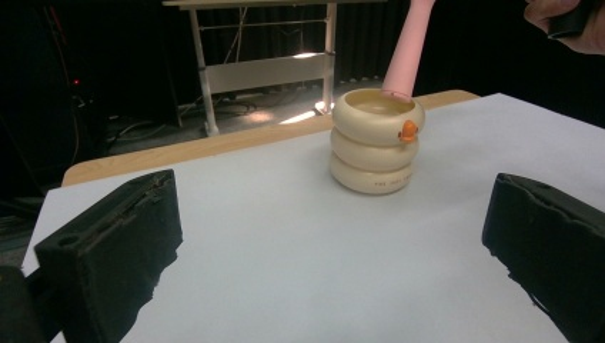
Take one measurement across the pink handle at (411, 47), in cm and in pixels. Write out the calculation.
True size ≈ 2.3 cm
Edge pixels: (397, 44), (421, 50)
Size in pixels = √((421 - 397)² + (50 - 44)²) = 25 px
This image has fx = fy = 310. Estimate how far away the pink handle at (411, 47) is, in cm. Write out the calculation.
Depth = focal length × true size / size in pixels = 310 × 2.3 / 25 = 28.5 cm
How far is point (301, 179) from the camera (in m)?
0.388
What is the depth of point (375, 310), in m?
0.240
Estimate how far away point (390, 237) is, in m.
0.305
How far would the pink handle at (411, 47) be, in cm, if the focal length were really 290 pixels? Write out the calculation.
Depth = focal length × true size / size in pixels = 290 × 2.3 / 25 = 26.7 cm
